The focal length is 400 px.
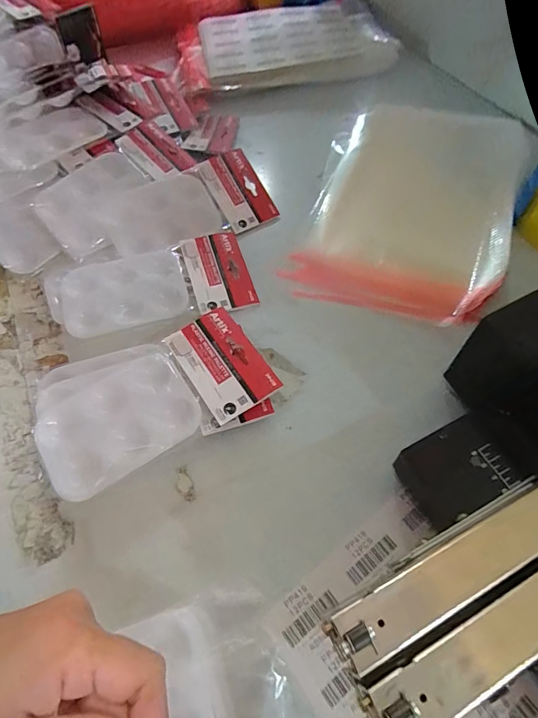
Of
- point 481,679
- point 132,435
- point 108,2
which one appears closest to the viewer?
point 481,679

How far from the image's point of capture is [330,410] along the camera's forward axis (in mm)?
362

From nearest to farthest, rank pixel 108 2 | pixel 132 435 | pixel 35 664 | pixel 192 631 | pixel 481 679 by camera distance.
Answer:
pixel 35 664 < pixel 481 679 < pixel 192 631 < pixel 132 435 < pixel 108 2

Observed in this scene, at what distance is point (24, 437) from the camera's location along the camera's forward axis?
14.26 inches

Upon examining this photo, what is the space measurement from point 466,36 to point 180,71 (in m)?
0.422

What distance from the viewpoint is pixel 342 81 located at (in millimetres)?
595

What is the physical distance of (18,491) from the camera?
1.107 ft

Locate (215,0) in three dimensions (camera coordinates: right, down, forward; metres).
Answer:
(-0.092, -0.616, 0.685)

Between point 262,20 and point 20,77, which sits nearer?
point 20,77

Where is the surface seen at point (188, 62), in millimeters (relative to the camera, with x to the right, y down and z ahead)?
(-127, -469, 630)

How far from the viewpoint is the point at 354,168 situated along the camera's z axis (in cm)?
52.7

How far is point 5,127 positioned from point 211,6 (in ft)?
1.480

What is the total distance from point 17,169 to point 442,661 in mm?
566

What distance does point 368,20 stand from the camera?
0.682 meters

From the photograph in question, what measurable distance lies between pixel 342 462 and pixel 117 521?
7.51 inches

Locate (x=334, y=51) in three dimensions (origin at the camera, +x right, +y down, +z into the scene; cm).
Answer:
(9.6, -45.0, 58.4)

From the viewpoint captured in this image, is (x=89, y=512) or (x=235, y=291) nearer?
(x=89, y=512)

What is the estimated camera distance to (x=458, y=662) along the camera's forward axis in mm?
177

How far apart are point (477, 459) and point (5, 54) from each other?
74.1 cm

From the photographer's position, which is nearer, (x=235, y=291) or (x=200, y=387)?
(x=200, y=387)

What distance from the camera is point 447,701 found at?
17.0 cm

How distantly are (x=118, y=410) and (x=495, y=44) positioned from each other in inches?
26.42

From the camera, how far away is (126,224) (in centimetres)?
46.1
